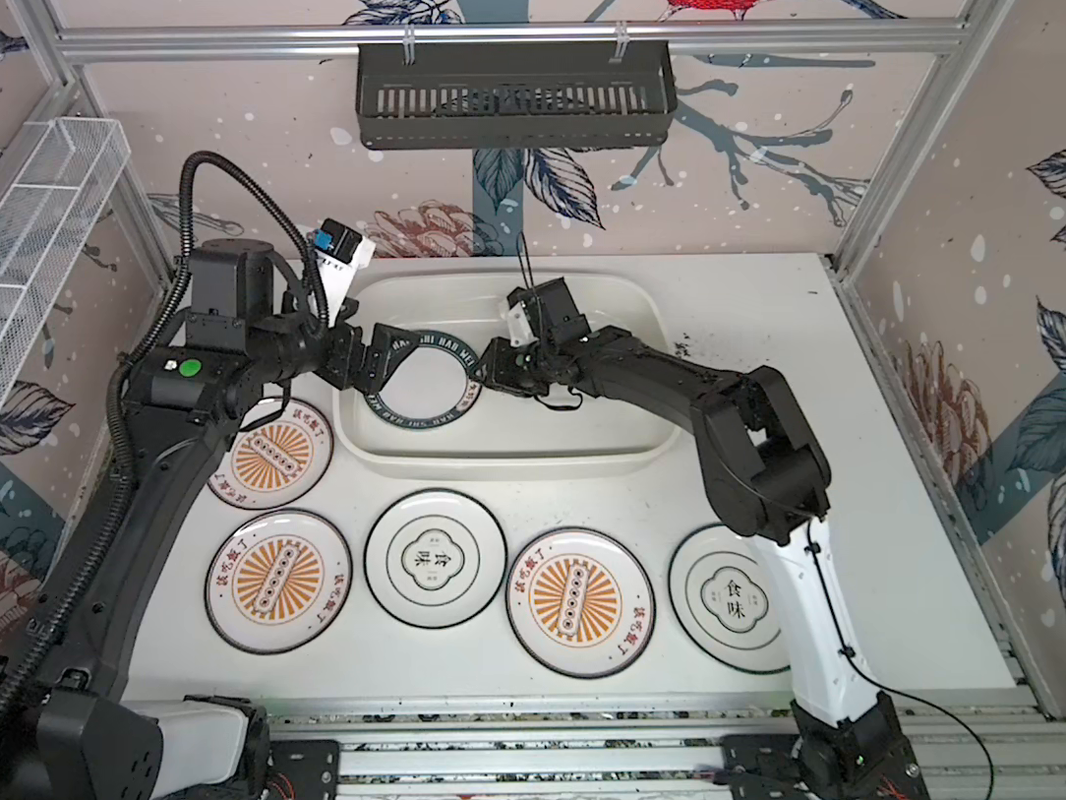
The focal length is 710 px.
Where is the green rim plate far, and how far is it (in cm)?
(426, 390), 104.7 cm
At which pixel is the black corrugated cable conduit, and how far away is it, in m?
(313, 270), 0.624 m
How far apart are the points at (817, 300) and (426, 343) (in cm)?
65.7
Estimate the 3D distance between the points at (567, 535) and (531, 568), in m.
0.063
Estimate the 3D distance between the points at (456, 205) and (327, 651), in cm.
70.3
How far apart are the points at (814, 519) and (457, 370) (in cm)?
56.3
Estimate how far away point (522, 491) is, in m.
0.966
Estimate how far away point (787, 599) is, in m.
0.632
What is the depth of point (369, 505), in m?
0.953
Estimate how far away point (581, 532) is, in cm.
91.3
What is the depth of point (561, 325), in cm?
86.2
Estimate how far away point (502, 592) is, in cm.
86.2
